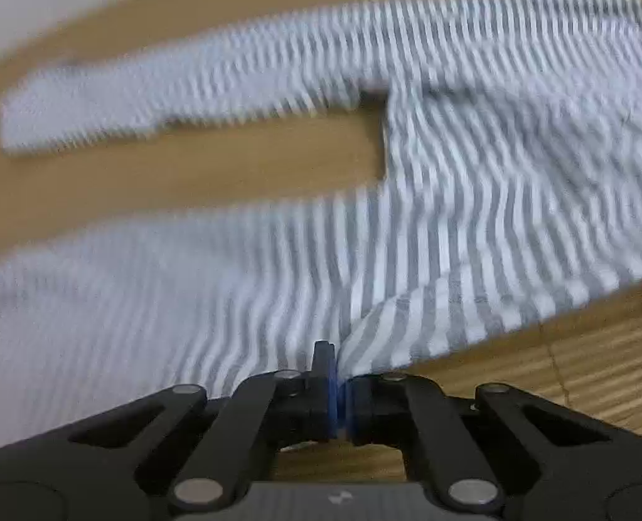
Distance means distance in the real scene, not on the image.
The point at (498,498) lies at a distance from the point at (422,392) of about 3.8 cm.
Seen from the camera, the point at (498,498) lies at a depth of 5.9 cm.
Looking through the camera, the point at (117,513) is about 5.5 cm away.
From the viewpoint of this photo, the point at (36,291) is 23.6 cm away.
